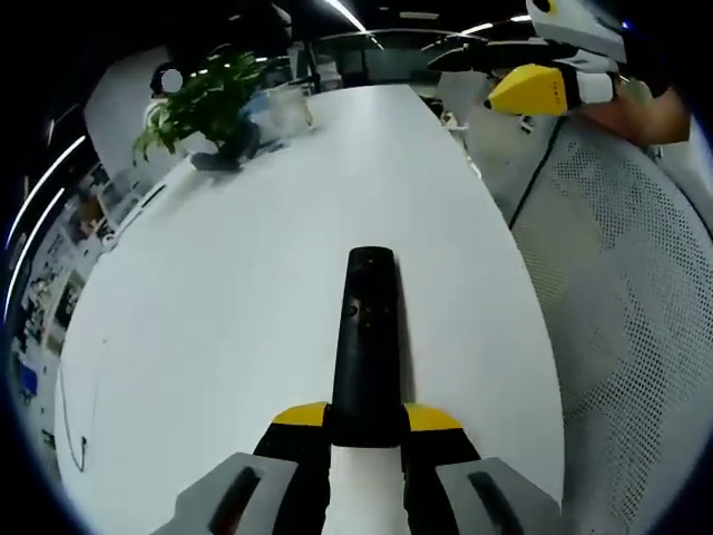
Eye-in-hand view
Give me the range from the camera to the spot at (549,304).
Options: 36.8 cm | 15.7 cm | 24.1 cm | 10.3 cm
15.7 cm
From the camera, how far is the spot at (527,197)?
Options: 37.2 cm | 19.7 cm
19.7 cm
how far away is the spot at (426,229) from the camera in this shot
Options: 22.4 cm | 5.1 cm | 2.4 cm | 10.7 cm
22.4 cm
How far is the spot at (318,373) from where the picture was taken?
Options: 15.6 cm | 4.1 cm | 8.0 cm | 30.3 cm
15.6 cm
distance from camera to the spot at (273,207)?
Options: 13.8 cm | 58.5 cm | 120.2 cm | 28.4 cm
28.4 cm
quick q: the spot at (369,113) farther from cam than the spot at (422,298)?
Options: No | Yes
Yes
dist the spot at (426,229) to the spot at (422,298)?
Options: 8.0 cm | 4.4 cm
8.0 cm
